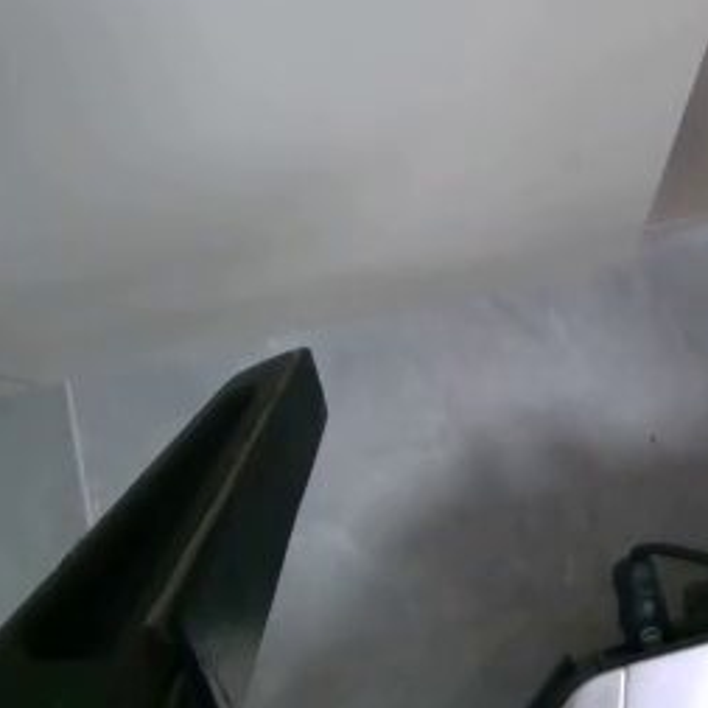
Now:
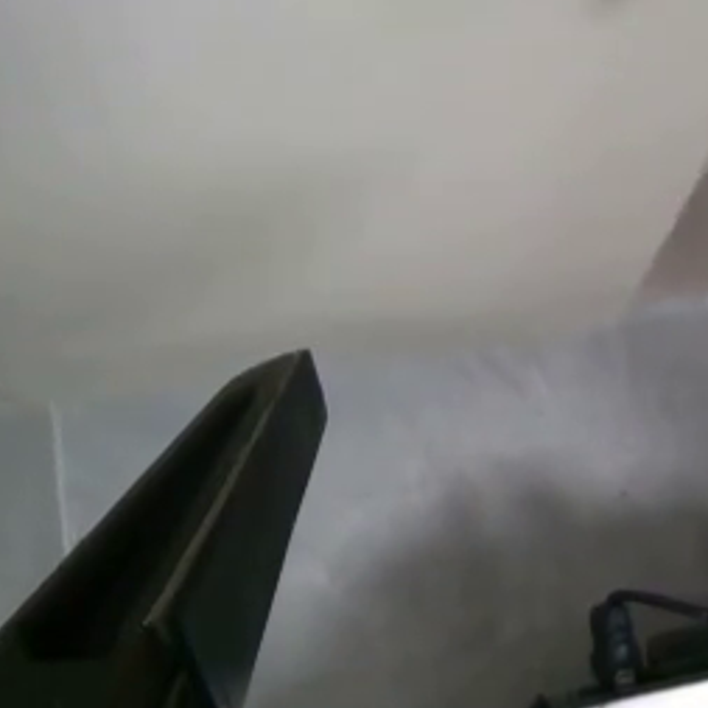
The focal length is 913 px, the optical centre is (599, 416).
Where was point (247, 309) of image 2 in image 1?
[225, 271]
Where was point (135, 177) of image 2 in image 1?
[50, 135]
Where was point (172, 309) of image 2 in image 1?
[144, 276]
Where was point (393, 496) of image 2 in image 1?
[413, 454]
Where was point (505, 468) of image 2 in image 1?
[527, 419]
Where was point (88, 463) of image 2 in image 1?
[105, 438]
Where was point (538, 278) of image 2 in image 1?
[532, 216]
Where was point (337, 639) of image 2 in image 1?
[367, 602]
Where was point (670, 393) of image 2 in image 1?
[696, 329]
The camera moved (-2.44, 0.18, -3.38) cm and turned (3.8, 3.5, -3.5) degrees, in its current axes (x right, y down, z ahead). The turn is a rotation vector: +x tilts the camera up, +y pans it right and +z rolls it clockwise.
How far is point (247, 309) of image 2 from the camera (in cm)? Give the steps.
In image 1: (225, 271)
Lens distortion: small
Without the rotation = (225, 271) rotated by (-3.8, -3.5, 3.5) degrees = (170, 305)
Disparity in x = 170 - 247 = -77 px
Pixels from centre = 170 - 599 = -429 px
Depth = (focal length * move right - pixels from centre * move ahead) / disparity = (913 * (-2.44) - (-429) * (-3.38)) / (-77) = (-2227.72 - 1450.02) / (-77) = -3677.74 / (-77) = 47.8 cm
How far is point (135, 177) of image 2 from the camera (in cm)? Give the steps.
In image 1: (50, 135)
Lens distortion: too large to triangulate
Estimated depth ≈ 30.9 cm
